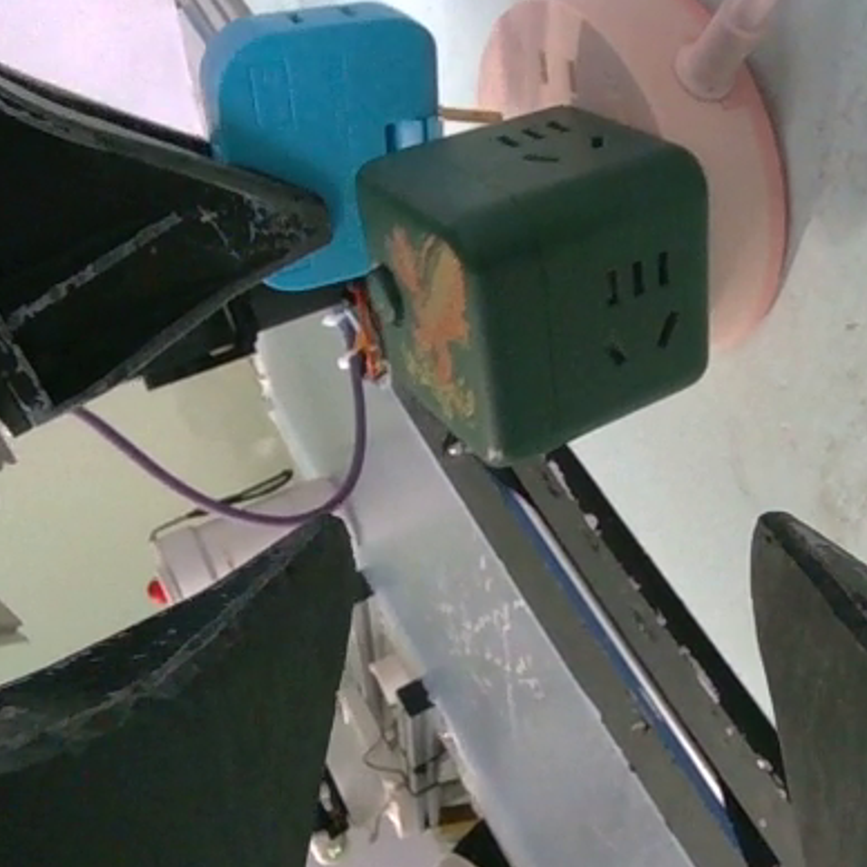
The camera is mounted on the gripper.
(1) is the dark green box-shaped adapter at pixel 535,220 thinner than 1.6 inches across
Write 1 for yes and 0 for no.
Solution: 0
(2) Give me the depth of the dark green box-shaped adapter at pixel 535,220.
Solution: 7.0 inches
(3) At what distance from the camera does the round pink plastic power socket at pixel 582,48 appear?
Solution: 8.6 inches
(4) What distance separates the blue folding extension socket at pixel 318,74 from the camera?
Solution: 8.7 inches
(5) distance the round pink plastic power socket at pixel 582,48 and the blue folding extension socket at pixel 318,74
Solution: 2.4 inches
